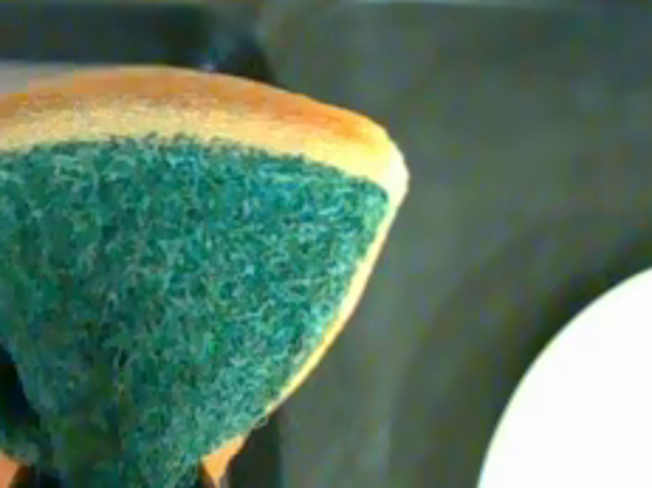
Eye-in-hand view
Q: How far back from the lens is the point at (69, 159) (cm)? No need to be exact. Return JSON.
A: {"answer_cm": 7}
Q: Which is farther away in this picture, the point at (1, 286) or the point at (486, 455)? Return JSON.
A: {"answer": "point at (486, 455)"}
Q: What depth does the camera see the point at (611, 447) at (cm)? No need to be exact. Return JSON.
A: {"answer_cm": 29}
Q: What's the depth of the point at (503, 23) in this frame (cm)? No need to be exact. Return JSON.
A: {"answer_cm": 31}
